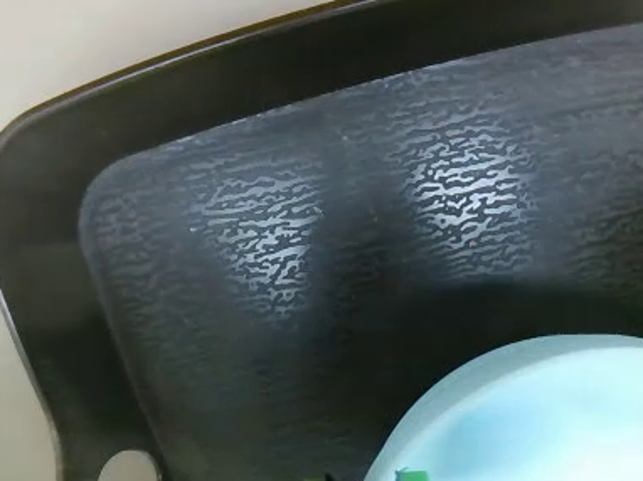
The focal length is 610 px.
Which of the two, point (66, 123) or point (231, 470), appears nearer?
point (66, 123)

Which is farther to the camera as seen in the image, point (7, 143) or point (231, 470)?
point (231, 470)

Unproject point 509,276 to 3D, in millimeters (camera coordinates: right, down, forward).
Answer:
(55, 10, 173)

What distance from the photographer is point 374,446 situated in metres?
0.181

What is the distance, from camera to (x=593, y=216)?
17.2cm

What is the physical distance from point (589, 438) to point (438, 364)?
0.050 m

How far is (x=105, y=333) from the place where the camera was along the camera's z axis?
166 mm

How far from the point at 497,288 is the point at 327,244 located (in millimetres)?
52

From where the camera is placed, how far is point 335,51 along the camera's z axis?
0.502 ft

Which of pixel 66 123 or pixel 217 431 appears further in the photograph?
pixel 217 431

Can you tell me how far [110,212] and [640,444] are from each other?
0.163 meters

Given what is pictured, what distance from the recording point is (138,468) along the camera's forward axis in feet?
0.576

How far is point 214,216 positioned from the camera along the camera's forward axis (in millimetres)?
164

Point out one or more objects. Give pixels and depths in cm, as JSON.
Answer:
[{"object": "bowl", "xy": [588, 478], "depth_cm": 15.7}]

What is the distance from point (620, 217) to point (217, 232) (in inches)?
4.76

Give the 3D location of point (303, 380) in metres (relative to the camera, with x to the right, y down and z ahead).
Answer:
(-0.005, 0.041, 0.174)

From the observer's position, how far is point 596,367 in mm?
147

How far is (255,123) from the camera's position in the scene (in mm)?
159
